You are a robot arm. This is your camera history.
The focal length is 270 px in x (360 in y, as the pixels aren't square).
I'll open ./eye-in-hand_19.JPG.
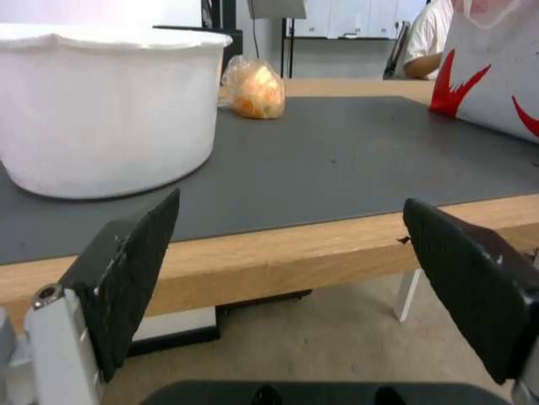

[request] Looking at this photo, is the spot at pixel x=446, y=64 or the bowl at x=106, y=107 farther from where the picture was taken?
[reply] spot at pixel x=446, y=64
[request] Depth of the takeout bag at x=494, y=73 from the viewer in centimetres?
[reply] 42
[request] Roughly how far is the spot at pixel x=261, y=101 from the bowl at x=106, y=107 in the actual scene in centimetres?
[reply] 26
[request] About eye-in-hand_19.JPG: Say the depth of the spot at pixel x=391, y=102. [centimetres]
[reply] 61
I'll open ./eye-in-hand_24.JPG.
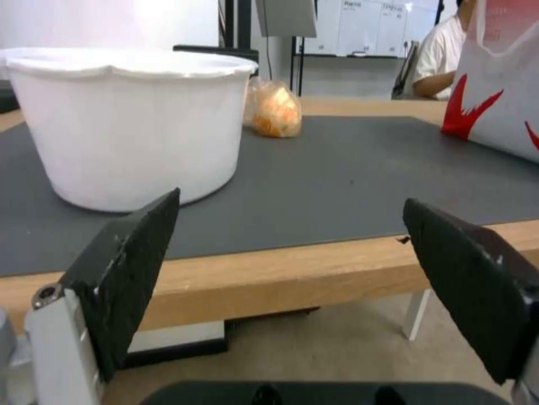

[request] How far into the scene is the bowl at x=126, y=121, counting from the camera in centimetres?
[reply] 22
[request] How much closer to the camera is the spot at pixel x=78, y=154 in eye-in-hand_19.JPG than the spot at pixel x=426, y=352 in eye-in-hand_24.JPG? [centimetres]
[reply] 97
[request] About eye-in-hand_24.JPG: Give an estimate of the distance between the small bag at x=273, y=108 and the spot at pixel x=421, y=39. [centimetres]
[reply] 331
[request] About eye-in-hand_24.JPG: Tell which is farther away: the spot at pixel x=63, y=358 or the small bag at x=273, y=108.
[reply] small bag at x=273, y=108
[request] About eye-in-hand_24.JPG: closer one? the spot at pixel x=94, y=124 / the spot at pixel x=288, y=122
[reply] spot at pixel x=94, y=124
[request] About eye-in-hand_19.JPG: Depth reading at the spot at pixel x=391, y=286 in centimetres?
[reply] 142
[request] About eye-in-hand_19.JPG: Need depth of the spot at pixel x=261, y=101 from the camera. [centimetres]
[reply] 43
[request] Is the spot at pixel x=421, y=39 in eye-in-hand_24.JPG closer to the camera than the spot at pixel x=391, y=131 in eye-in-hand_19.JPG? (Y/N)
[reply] N.
